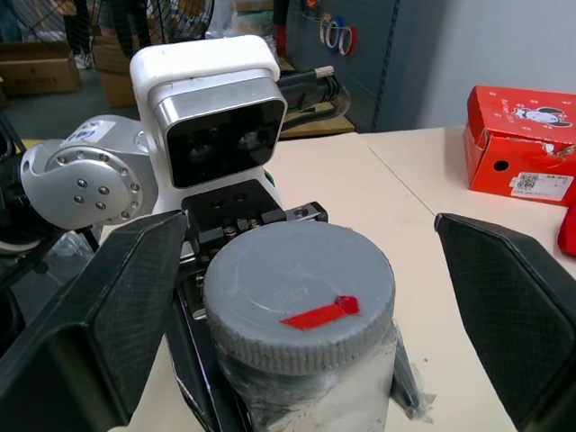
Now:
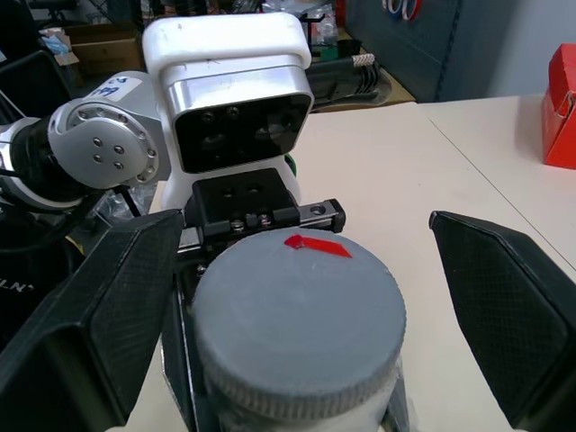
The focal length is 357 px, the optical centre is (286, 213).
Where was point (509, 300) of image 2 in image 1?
on the gripper
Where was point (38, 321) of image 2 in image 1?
on the gripper
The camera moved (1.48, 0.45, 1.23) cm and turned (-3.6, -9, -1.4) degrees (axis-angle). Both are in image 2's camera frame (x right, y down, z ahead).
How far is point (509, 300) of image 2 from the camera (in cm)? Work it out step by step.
Match in image 1: it moves with the camera, so can't triangulate
Depth ≈ 6.7 cm
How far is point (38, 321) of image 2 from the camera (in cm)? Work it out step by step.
Match in image 1: it moves with the camera, so can't triangulate
Depth ≈ 5.4 cm
